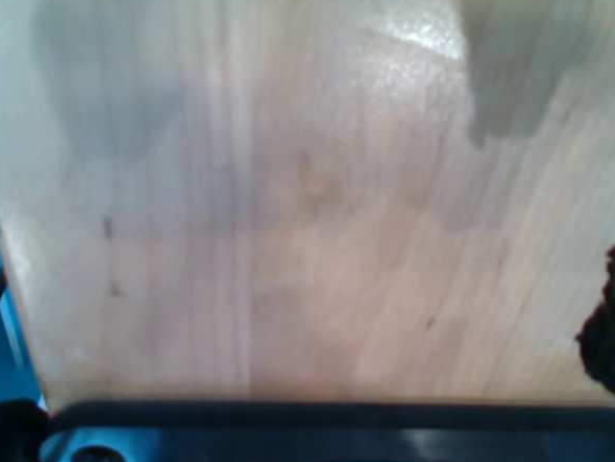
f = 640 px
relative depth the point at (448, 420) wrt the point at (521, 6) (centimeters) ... 4.9
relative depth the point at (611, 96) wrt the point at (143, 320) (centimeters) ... -2.4
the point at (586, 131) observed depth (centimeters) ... 10.0
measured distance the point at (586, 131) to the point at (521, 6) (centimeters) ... 2.4
